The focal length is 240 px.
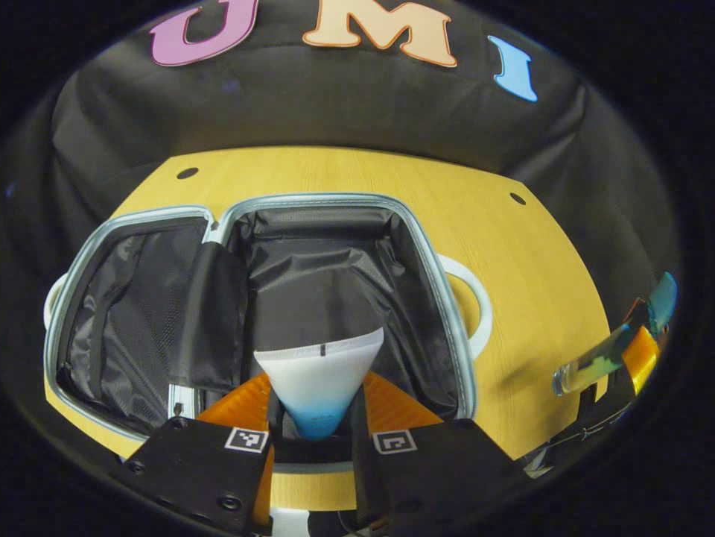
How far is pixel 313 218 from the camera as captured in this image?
29.4 cm

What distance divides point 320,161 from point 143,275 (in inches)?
17.15

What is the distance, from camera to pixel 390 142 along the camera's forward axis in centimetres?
53.6

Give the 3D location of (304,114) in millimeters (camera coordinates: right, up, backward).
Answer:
(-104, 401, -429)

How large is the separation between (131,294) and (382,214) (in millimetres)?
344

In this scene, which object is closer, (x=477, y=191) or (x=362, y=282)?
(x=362, y=282)

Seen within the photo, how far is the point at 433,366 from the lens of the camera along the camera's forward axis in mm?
198

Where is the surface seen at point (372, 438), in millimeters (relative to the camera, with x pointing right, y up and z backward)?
(8, -66, -63)

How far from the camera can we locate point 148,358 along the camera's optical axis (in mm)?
153

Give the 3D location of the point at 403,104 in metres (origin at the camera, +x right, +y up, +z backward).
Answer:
(0.126, 0.434, -0.429)

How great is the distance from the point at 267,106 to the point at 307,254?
1.392 ft

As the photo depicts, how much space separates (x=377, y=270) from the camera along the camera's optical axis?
298 millimetres

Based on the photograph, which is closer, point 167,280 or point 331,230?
point 167,280

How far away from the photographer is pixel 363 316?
0.848 feet

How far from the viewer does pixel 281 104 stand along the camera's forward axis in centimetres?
39.0

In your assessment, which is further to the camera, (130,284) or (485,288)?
(485,288)

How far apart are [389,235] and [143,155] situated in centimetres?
72.0

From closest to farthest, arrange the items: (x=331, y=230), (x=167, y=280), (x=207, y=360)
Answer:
(x=207, y=360)
(x=167, y=280)
(x=331, y=230)

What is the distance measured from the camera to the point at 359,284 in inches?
11.22

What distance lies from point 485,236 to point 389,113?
1.261 feet

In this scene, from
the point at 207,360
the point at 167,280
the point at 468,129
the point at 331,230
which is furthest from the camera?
the point at 468,129

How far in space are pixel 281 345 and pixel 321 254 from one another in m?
0.137

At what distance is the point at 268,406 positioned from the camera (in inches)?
3.33
